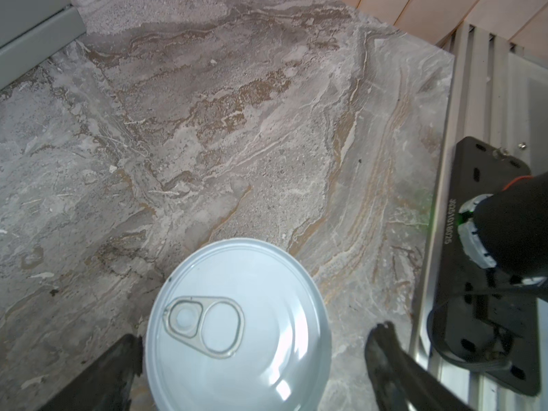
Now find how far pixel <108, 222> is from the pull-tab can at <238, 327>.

12 centimeters

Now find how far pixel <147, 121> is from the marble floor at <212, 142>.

6 centimeters

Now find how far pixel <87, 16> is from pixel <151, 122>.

14 centimeters

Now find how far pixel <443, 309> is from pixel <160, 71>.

30 centimeters

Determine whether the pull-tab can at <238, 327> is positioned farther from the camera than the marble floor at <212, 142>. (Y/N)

N

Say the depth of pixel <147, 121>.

19 centimeters

